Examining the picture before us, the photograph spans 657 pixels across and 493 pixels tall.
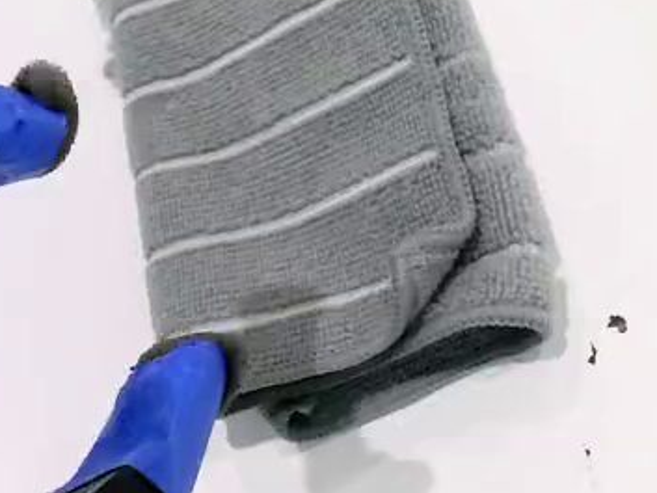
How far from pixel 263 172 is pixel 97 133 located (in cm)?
8.8

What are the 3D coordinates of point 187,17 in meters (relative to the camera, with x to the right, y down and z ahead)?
(-0.035, -0.056, 0.206)

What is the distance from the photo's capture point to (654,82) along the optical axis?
0.18m

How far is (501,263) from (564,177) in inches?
1.20

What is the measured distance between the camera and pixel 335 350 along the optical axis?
0.18m

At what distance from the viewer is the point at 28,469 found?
0.792 feet

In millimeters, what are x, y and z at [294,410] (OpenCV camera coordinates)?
(-8, 39, 200)

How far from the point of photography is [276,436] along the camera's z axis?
211mm

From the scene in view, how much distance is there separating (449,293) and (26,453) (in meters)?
0.14

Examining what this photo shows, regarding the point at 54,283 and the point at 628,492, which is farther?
the point at 54,283

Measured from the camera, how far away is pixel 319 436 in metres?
0.20

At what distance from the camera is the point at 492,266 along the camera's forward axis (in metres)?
0.17

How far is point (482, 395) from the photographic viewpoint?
19.3 cm

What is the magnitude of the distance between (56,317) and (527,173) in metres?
0.14

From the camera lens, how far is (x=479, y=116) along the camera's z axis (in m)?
0.18

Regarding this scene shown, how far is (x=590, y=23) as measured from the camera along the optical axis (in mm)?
193

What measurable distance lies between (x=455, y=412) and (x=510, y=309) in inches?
1.46

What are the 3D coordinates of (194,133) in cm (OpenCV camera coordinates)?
(-3.1, -2.6, 19.0)

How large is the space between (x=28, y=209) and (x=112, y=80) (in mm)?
48
